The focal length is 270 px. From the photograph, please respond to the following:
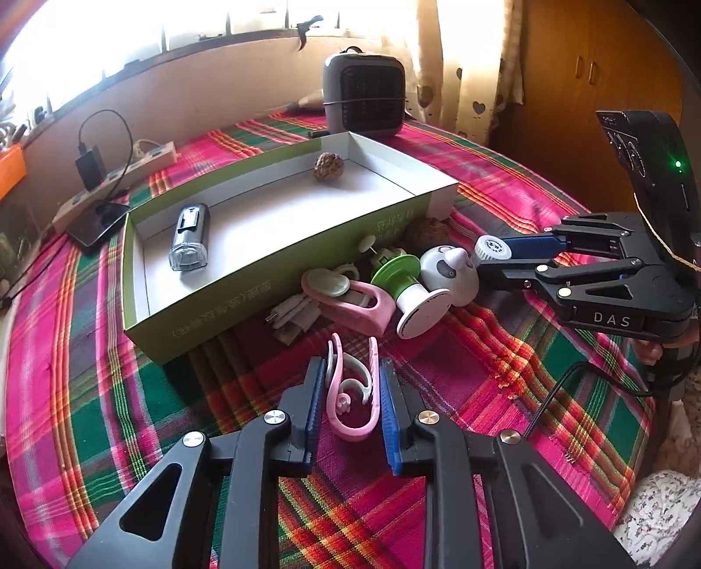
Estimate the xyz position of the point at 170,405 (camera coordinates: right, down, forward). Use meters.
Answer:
(-0.094, 0.056, 0.109)

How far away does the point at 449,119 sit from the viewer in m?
0.730

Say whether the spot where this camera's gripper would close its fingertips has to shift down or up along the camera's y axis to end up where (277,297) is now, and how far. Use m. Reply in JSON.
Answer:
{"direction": "up", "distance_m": 0.035}

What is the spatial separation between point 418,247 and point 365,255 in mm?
35

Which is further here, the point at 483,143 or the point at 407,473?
the point at 483,143

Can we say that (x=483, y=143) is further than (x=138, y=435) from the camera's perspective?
Yes

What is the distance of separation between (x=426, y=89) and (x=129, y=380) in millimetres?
627

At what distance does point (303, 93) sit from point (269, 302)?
61.4 cm

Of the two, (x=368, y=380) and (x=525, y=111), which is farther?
(x=525, y=111)

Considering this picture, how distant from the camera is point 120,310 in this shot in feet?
0.472

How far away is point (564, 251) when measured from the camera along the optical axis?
142 millimetres

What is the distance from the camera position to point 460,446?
0.204ft

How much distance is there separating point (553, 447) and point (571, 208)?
12.78 inches

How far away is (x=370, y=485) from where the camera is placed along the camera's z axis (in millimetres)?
93

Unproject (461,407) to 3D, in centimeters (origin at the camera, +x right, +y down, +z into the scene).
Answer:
(5.4, 5.3, 11.5)

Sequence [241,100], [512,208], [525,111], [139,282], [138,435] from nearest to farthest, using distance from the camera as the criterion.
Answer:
[138,435] < [139,282] < [512,208] < [241,100] < [525,111]

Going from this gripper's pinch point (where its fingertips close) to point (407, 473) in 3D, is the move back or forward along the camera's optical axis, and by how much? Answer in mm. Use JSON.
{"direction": "back", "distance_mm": 67}

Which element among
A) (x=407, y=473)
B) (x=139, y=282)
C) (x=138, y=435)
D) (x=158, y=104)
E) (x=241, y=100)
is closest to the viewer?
(x=407, y=473)

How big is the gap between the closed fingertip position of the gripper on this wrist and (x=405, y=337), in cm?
3.2

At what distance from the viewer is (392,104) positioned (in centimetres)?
29.9

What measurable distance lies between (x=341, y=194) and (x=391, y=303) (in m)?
0.137

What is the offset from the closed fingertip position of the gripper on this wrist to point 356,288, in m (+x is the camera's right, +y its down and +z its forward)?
(0.003, -0.039, 0.004)

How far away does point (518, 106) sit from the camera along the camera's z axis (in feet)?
2.175

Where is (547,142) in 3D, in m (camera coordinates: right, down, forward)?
(0.711, -0.560, 0.659)

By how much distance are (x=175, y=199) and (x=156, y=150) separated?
0.260 m

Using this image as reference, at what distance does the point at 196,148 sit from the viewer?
36.0 cm

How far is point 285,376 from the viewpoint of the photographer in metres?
0.125
